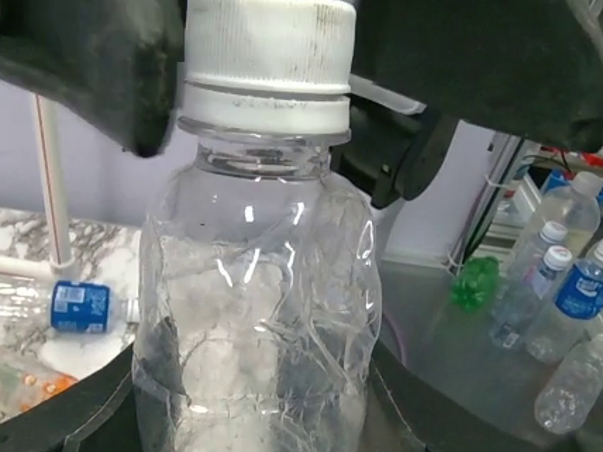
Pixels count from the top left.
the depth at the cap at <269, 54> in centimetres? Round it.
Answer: It's roughly 9 cm from the lens.
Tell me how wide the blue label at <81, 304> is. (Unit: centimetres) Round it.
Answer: About 7 cm across.
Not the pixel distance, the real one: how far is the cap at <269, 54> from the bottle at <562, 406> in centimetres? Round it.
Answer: ~78 cm
